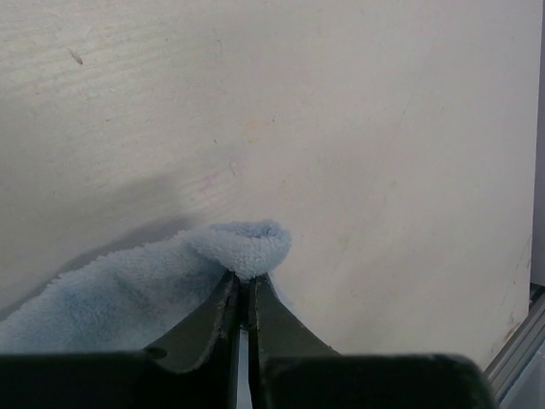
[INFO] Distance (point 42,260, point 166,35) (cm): 10.3
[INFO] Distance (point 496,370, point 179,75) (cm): 51.1
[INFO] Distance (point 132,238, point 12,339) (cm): 5.6
